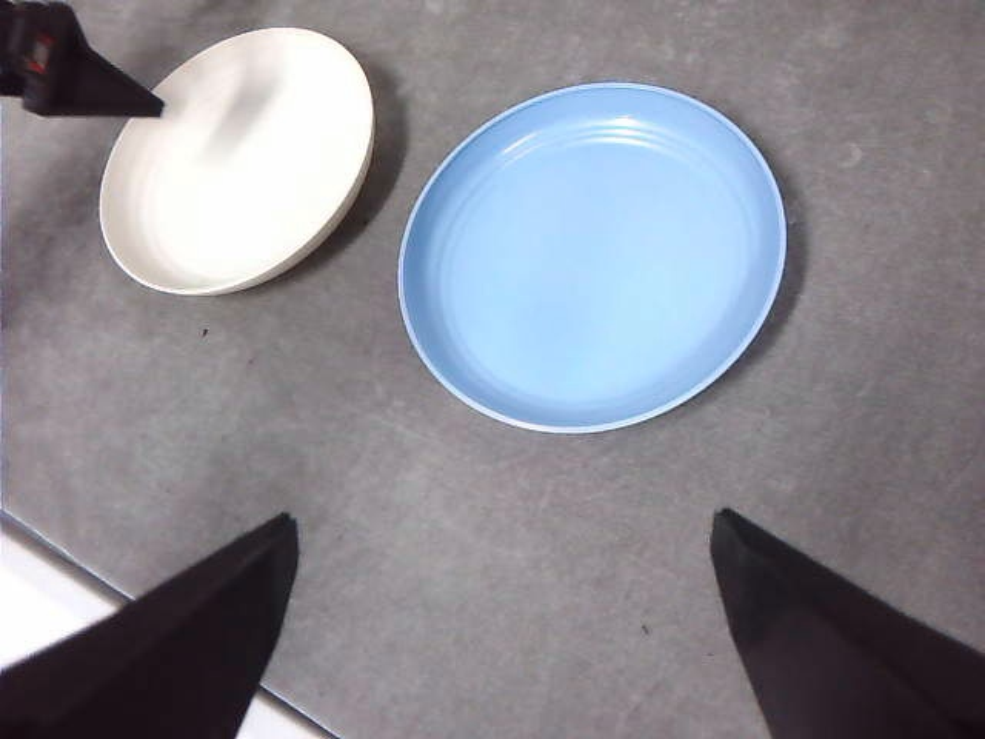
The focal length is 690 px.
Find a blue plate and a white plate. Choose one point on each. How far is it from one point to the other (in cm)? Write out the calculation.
Blue plate: pixel (593, 250), depth ≈ 37.8 cm
White plate: pixel (223, 188), depth ≈ 46.7 cm
Offset in the image plane ≈ 24.3 cm
Depth offset = 46.7 − 37.8 = 8.9 cm
Straight-line distance = √(offset in the image plane² + depth offset²) = √(24.3² + 8.9²) = 25.9 cm
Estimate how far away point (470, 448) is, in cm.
36.3
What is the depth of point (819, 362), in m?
0.330
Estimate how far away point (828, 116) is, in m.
0.373
